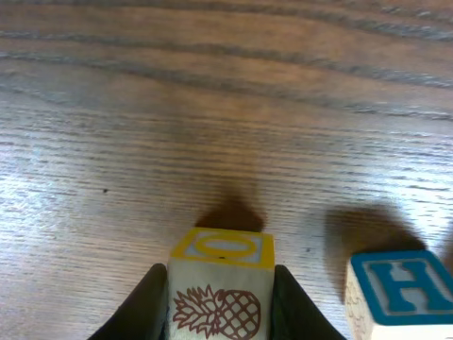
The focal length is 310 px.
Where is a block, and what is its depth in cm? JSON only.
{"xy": [222, 263], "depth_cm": 8.3}
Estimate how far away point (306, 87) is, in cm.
8.8
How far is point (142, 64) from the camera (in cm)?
8.8
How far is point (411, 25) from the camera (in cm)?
7.9
